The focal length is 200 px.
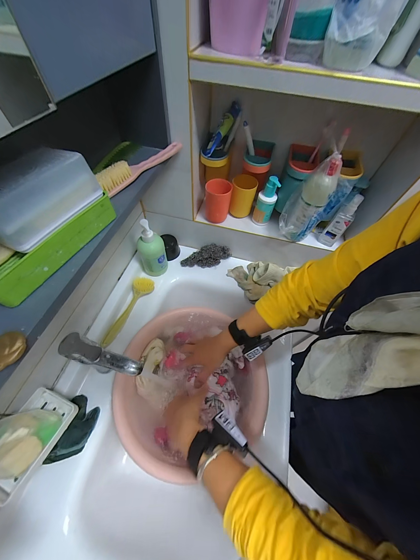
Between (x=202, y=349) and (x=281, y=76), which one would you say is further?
(x=202, y=349)

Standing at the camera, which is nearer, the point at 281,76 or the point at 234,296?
the point at 281,76

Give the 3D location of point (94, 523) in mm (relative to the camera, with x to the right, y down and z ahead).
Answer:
(-210, 441, 368)

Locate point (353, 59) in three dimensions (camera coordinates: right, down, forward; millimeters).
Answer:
(206, -317, 292)

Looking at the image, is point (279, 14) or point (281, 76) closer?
point (279, 14)

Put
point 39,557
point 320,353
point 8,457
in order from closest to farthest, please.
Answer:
point 320,353 < point 8,457 < point 39,557

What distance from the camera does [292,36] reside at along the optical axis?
299 mm

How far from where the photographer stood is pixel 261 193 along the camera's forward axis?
52.4 centimetres

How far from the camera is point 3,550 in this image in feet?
1.06

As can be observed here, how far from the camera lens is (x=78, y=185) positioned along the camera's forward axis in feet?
0.81

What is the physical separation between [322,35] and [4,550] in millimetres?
937

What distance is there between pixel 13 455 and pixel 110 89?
1.950 feet

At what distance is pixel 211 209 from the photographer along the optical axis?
1.728 ft

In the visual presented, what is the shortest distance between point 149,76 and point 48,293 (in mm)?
382

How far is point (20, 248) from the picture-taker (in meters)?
0.21

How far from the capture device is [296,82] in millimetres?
319

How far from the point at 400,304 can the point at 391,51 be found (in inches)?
16.09

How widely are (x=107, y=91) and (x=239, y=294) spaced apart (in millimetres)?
542

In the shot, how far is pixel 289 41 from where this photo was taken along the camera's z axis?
303 millimetres

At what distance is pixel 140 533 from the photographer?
37.5 centimetres

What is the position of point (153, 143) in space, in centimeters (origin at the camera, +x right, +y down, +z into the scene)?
(-13.1, -31.5, 46.7)

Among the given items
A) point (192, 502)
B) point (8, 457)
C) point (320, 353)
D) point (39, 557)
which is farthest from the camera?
point (192, 502)

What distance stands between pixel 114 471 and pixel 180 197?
669mm
